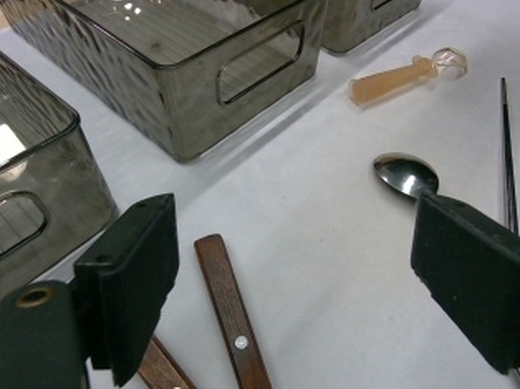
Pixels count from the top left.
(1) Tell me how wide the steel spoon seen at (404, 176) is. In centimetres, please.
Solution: about 4.3 centimetres
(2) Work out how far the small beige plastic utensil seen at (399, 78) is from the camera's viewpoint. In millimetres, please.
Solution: about 292 millimetres
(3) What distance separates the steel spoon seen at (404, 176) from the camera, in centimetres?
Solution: about 23.5 centimetres
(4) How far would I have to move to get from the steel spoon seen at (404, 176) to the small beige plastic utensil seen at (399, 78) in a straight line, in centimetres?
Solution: about 10.1 centimetres
